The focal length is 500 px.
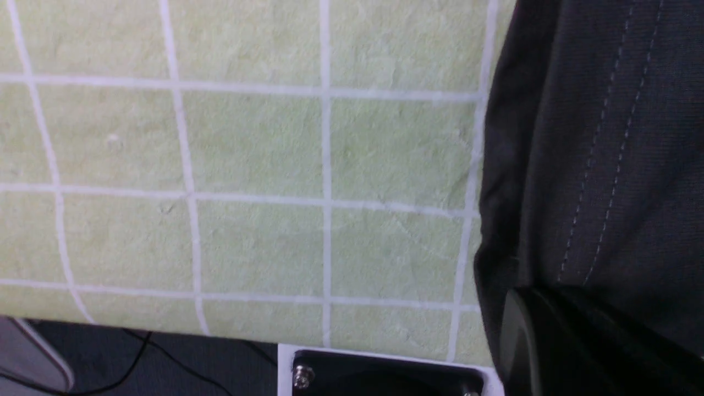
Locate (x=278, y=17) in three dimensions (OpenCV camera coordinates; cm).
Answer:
(-2.2, -5.5, 14.7)

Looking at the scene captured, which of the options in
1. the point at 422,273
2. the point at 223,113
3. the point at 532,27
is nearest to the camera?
the point at 532,27

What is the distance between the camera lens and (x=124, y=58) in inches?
6.14

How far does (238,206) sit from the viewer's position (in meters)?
0.175

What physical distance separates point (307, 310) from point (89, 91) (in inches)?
4.21

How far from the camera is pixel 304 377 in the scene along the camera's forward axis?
208 mm

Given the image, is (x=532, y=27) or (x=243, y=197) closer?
(x=532, y=27)

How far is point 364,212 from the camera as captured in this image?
0.566 feet

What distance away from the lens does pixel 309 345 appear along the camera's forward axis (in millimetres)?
197

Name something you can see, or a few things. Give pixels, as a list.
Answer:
- long-sleeved shirt (605, 137)

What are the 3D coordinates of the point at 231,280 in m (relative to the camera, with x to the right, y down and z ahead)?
(-0.046, 0.029, 0.188)

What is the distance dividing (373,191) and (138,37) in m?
0.088

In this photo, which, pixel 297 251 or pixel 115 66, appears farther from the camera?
pixel 297 251

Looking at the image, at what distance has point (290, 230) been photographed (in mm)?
177

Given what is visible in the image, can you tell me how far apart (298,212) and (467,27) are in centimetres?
8.1

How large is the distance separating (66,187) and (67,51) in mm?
48

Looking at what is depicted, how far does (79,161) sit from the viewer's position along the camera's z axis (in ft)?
0.564

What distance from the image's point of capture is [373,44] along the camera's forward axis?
14.8cm
